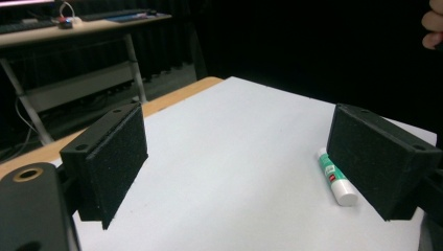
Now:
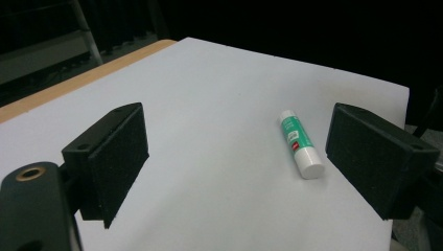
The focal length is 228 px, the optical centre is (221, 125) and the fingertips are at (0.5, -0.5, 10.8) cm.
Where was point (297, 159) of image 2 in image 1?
[334, 189]
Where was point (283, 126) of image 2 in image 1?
[321, 160]
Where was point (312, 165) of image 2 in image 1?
[347, 194]
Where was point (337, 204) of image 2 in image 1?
[369, 228]
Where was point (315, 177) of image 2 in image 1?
[349, 204]
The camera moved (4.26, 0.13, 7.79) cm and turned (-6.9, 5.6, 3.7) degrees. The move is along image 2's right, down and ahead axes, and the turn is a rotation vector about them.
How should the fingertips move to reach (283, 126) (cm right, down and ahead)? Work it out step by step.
Same point in image 1: (321, 160)
Lens distortion: small
Corrected for the turn = (321, 160) rotated by (6.9, -5.6, -3.7) degrees = (296, 126)
Shift in x = 296 - 283 = 13 px
Pixels from centre = 296 - 221 = 75 px
Depth = (focal length × move right - pixels from centre × move ahead) / shift = (228 × 4.26 - 75 × 7.79) / 13 = (971.28 - 584.25) / 13 = 387.03 / 13 = 29.8 cm
Right of the camera = (x - centre x) × depth / focal length = (283 - 221) × 29.8 / 228 = 8.1 cm
Down from the camera = (y - centre y) × depth / focal length = (126 - 125) × 29.8 / 228 = 0.1 cm
Offset = (right, down, depth) - fingertips = (8.1, 0.1, 29.8) - (0.5, -0.5, 10.8) = (7.6, 0.6, 19.0) cm
Is that point where the fingertips would close? no
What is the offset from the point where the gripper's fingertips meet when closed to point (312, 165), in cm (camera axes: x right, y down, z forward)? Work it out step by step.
Same point in image 1: (347, 194)
Lens distortion: small
Corrected for the turn = (347, 194) rotated by (6.9, -5.6, -3.7) degrees = (320, 156)
Shift in y = 156 - 165 = -9 px, too small to triangulate
Depth by eye ≈ 23.4 cm
Right of the camera = (x - centre x) × depth / focal length = (312 - 221) × 23.4 / 228 = 9.3 cm
Down from the camera = (y - centre y) × depth / focal length = (165 - 125) × 23.4 / 228 = 4.1 cm
Offset = (right, down, depth) - fingertips = (9.3, 4.1, 23.4) - (0.5, -0.5, 10.8) = (8.8, 4.6, 12.6) cm
Is that point where the fingertips would close? no
